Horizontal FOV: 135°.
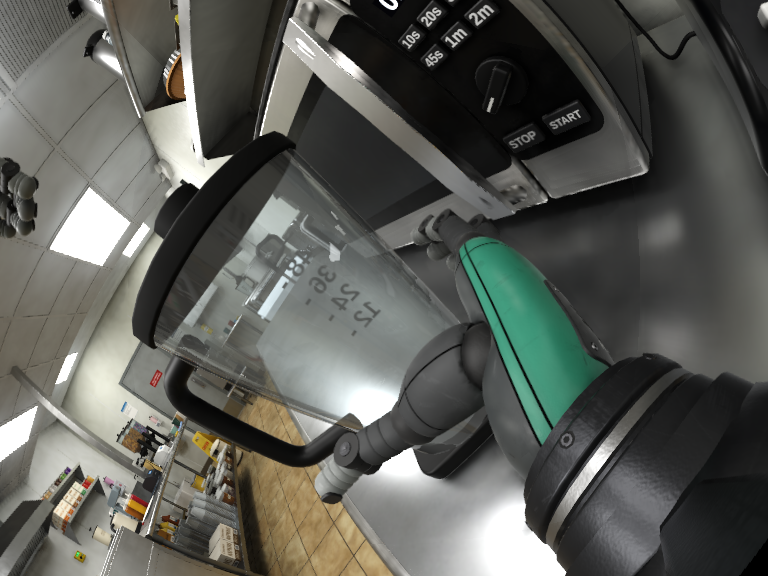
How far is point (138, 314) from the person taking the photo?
4.33 inches

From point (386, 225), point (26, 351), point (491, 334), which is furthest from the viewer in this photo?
point (26, 351)

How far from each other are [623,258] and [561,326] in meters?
0.157

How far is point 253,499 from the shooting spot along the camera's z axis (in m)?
2.431

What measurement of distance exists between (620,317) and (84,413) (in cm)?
668.6

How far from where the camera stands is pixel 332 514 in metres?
1.520

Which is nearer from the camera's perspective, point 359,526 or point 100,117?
point 359,526

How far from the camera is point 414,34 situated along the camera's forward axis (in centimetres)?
17.3

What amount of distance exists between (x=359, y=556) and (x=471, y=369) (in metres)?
1.636

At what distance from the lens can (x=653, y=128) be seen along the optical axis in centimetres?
20.6

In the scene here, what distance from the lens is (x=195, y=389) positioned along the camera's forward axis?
460.5 cm

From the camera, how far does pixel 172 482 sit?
422.7 centimetres

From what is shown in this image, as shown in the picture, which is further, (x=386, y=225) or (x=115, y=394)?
(x=115, y=394)

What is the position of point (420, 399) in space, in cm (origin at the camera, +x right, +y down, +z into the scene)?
(1.2, 3.8, 10.6)

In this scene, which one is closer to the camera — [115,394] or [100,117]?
[100,117]

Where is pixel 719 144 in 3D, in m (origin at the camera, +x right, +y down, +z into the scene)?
(0.254, -0.109, 0.134)

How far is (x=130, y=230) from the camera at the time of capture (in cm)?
278.2

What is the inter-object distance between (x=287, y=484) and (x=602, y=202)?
2658mm

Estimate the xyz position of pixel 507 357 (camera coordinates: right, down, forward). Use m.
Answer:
(0.033, 0.019, 0.082)

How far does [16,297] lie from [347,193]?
2.706 m

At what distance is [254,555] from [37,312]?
2654 millimetres

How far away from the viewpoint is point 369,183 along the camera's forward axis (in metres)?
0.382

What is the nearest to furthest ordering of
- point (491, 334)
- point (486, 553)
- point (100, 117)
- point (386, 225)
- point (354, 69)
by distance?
1. point (491, 334)
2. point (486, 553)
3. point (354, 69)
4. point (386, 225)
5. point (100, 117)
